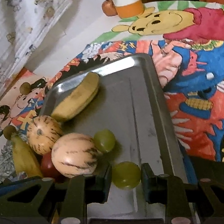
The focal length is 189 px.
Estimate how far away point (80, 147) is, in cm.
18.2
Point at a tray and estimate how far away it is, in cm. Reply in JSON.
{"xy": [144, 110], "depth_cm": 24.1}
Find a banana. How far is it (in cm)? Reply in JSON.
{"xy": [77, 97], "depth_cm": 26.9}
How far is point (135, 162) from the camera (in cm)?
19.9
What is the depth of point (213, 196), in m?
0.068
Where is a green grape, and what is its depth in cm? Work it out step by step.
Location: (125, 175)
Edges: (126, 161), (126, 189)
Size in pixels = 189 - 161 = 28 px
Physical size ≈ 2.1 cm
Distance = focal length * physical size / size in pixels = 189 * 2.1 / 28 = 14.2 cm
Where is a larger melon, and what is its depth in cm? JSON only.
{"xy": [74, 155], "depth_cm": 17.8}
